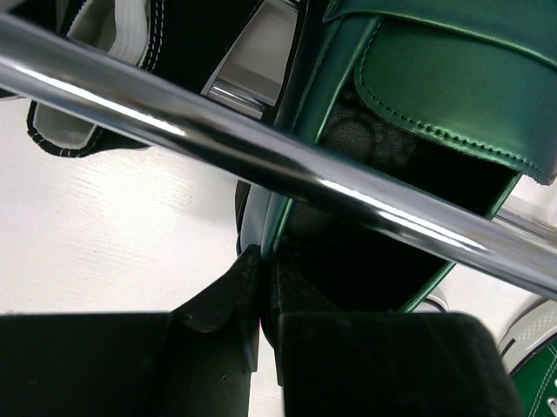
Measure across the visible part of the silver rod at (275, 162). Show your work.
Real size ≈ 1.5 cm
Endpoints: (266, 187), (286, 136)
Size in the image = sqrt((286 - 266)^2 + (187 - 136)^2) = 55 px
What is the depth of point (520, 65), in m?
0.093
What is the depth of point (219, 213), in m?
0.253
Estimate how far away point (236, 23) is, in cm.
15.2
